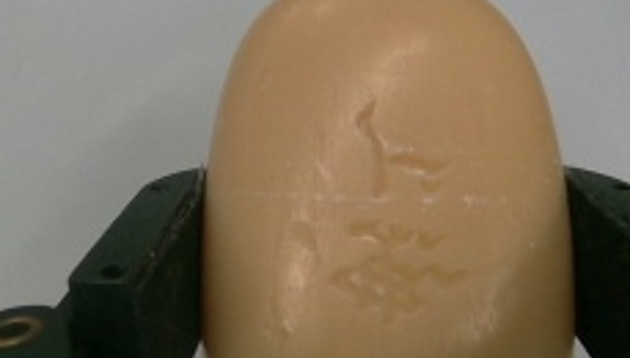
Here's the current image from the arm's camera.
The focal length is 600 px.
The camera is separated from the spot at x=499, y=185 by 77 mm.
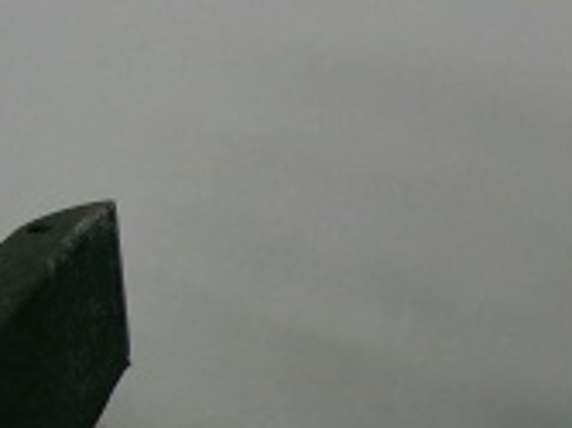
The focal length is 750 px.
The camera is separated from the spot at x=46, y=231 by 87 mm.
